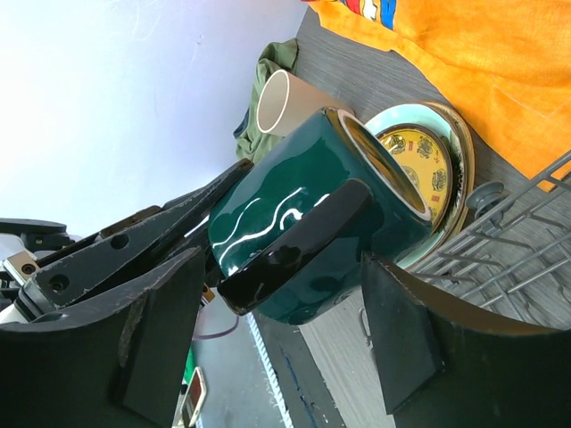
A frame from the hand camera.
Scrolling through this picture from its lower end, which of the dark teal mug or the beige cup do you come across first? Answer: the dark teal mug
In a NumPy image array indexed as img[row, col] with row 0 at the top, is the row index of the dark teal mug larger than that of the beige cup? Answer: yes
